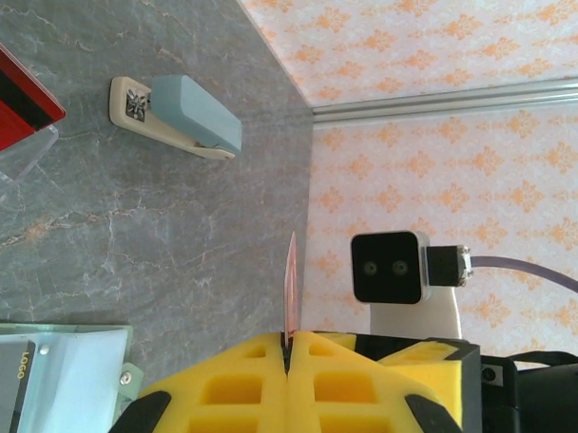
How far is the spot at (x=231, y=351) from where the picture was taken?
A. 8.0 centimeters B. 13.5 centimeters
A
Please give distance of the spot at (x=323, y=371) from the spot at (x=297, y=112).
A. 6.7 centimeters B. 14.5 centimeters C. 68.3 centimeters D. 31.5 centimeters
C
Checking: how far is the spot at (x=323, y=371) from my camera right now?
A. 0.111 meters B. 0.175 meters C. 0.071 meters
C
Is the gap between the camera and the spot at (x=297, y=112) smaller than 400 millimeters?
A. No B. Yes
A
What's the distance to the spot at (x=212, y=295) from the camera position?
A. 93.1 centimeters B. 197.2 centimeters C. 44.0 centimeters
C
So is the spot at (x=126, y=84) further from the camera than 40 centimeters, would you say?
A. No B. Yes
A
